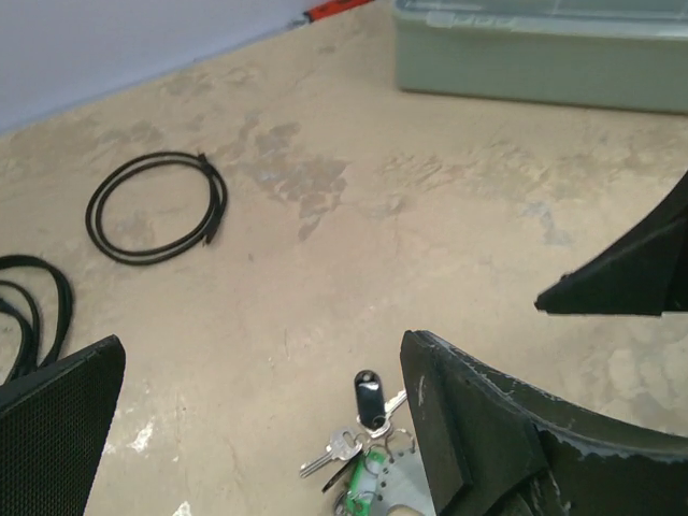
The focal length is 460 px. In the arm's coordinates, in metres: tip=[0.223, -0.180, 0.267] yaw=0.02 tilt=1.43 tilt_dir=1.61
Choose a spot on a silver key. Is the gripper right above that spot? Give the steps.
Silver key: pixel (331, 452)
Going straight down, the gripper lands at: (311, 473)
Offset right in the picture ≈ 0.015 m
Offset up in the picture ≈ 0.015 m
Picture right, in the arm's axes = (cos(yaw), sin(yaw)) = (cos(0.02), sin(0.02)) = (1.000, 0.020)
Picture up, in the arm's axes = (-sin(yaw), cos(yaw)) = (-0.020, 1.000)
Move = offset right × picture right + offset up × picture up = 0.015 × (1.000, 0.020) + 0.015 × (-0.020, 1.000) = (0.015, 0.015) m
Target = tip + move = (0.223, -0.180) + (0.015, 0.015) = (0.238, -0.165) m
Distance to move = √(0.015² + 0.015²) = 0.021 m
Lined up (within 0.02 m)? 0.021 ≥ 0.02, so no
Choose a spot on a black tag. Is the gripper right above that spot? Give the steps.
Black tag: pixel (368, 393)
Going straight down, the gripper lands at: (311, 473)
Offset right in the picture ≈ 0.048 m
Offset up in the picture ≈ 0.059 m
Picture right, in the arm's axes = (cos(yaw), sin(yaw)) = (cos(0.02), sin(0.02)) = (1.000, 0.020)
Picture up, in the arm's axes = (-sin(yaw), cos(yaw)) = (-0.020, 1.000)
Move = offset right × picture right + offset up × picture up = 0.048 × (1.000, 0.020) + 0.059 × (-0.020, 1.000) = (0.047, 0.060) m
Target = tip + move = (0.223, -0.180) + (0.047, 0.060) = (0.270, -0.120) m
Distance to move = √(0.047² + 0.060²) = 0.076 m
Lined up (within 0.02 m)? 0.076 ≥ 0.02, so no
